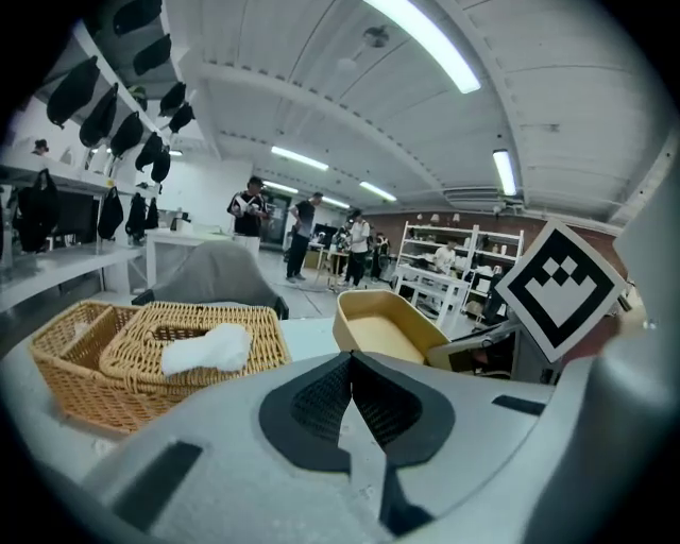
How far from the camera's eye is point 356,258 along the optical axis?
3.124 metres

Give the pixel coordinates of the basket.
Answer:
(160, 352)

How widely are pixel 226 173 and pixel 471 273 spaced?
261.58 inches

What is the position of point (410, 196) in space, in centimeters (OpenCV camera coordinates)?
(186.2, -218.1, 415.1)

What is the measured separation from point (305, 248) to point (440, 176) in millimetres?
3269

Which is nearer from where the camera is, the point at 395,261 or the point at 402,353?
the point at 402,353

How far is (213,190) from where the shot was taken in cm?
344.7

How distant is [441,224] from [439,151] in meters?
1.930

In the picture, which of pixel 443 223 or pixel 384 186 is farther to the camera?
pixel 384 186

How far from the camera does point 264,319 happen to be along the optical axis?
198mm

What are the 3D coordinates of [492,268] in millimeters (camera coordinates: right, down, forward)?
(3014, -85, 2619)

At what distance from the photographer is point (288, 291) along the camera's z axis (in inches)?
92.56

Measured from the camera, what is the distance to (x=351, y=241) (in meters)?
3.024

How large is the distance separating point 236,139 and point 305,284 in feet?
12.025

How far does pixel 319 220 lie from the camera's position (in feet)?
19.212

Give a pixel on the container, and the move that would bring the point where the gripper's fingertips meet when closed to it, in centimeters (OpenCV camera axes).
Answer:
[385, 328], offset (4.9, 2.8, 11.0)

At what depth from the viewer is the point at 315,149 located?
9.729 feet

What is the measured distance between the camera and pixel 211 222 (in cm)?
364.0

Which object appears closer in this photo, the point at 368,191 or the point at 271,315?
the point at 271,315
